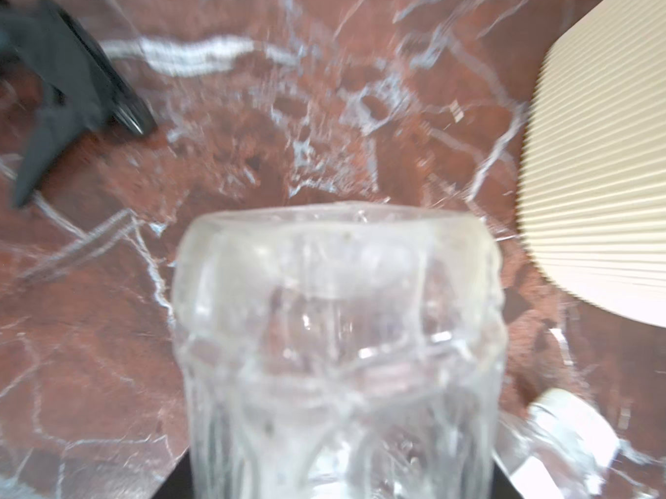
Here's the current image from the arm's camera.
In this photo, of the point at <69, 135> and the point at <359, 58>, the one closer to the camera is the point at <69, 135>.
From the viewpoint, the point at <441, 32> is farther than the point at <98, 323> by approximately 2.0 inches.
The depth at the point at <628, 312> is 8.9 inches.
